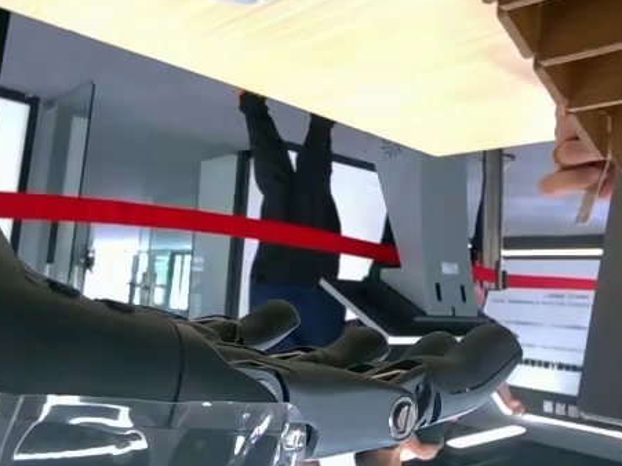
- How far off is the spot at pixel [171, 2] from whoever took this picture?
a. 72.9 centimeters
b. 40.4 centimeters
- b
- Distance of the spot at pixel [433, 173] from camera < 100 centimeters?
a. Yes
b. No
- b
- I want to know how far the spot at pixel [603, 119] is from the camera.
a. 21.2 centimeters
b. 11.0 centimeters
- a
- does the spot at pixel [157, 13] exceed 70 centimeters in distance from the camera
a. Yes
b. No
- b
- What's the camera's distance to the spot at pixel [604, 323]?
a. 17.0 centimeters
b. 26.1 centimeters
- b
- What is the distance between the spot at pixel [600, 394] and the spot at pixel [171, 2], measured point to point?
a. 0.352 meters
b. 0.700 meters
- a
